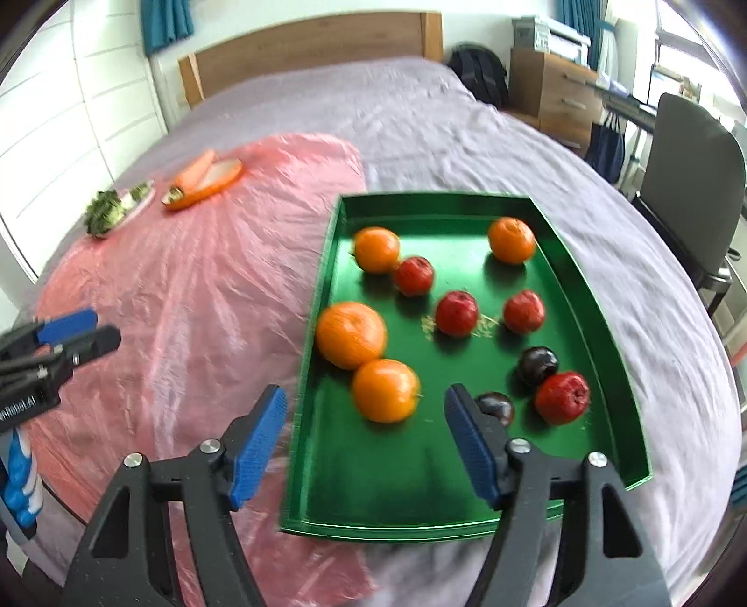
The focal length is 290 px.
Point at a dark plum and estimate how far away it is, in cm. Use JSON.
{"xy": [494, 406], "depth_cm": 14.5}
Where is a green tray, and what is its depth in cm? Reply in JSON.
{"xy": [397, 467], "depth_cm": 14.9}
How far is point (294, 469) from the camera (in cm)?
13.0
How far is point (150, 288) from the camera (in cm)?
26.2
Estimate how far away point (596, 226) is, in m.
0.263
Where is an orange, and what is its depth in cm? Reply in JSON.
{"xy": [384, 390], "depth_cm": 15.2}
